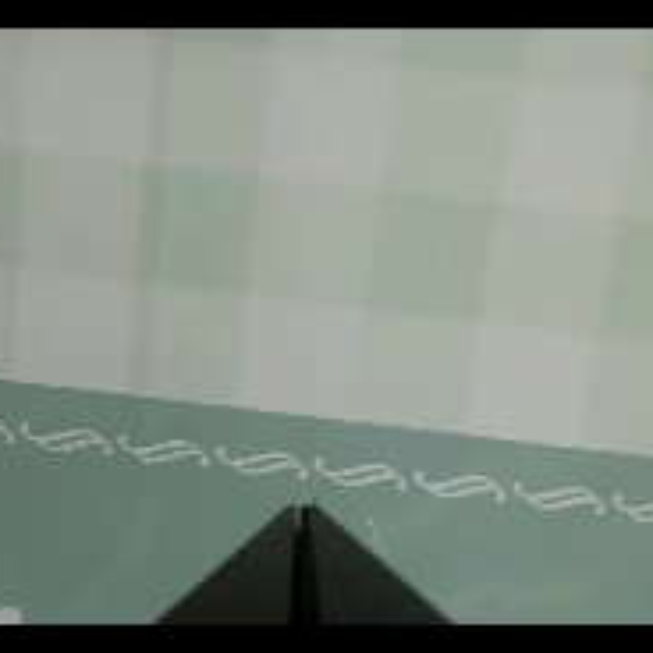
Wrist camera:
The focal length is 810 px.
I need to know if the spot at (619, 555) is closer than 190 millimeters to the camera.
nope

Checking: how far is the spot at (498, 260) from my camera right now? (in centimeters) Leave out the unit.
28.5

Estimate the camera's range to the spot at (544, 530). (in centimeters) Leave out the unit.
30.1

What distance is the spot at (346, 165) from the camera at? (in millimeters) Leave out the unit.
279

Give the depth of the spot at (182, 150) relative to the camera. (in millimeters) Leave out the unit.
278

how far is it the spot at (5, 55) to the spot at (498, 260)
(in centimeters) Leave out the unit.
18.0

